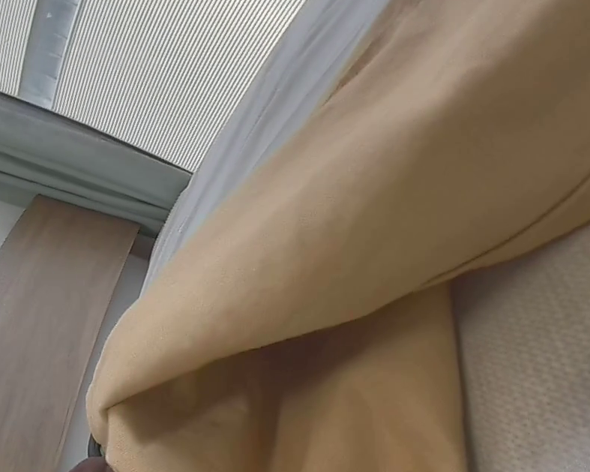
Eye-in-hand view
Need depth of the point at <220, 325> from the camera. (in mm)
around 97 millimeters

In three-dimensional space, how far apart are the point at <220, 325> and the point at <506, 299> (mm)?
around 78 millimeters

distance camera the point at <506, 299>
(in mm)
around 99 millimeters

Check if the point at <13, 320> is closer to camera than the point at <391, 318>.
no

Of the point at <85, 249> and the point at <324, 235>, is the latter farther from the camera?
no

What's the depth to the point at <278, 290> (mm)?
around 94 millimeters

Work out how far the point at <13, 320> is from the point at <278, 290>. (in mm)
around 1145 millimeters

